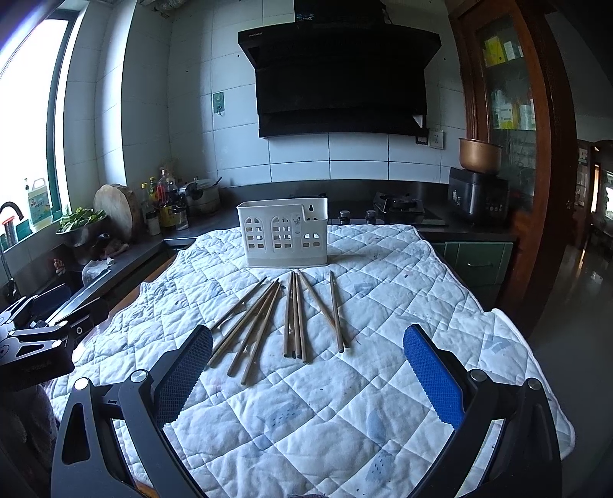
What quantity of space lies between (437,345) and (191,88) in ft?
5.370

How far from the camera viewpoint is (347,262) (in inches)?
21.18

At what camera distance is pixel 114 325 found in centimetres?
34.4

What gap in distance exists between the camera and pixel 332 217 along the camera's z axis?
0.974 metres

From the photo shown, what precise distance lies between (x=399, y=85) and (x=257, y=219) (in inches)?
42.10

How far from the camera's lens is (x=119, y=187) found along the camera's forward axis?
0.740 metres

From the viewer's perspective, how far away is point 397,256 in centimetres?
54.7

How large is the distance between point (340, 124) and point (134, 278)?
115.6cm

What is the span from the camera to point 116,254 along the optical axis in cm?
74.3

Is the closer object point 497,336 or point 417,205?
point 497,336

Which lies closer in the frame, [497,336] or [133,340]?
[497,336]

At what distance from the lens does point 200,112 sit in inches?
43.24

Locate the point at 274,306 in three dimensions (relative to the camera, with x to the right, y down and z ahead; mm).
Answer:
(-53, 78, 401)

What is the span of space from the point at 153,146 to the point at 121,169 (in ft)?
0.924

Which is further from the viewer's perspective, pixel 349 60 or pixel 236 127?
pixel 236 127

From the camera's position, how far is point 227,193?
1.278m

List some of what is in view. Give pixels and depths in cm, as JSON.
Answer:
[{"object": "chopsticks", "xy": [264, 327], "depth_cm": 34.4}, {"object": "caddy", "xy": [285, 233], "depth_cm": 49.6}]

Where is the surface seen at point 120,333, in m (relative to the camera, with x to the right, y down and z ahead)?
(-0.347, 0.137, 0.328)
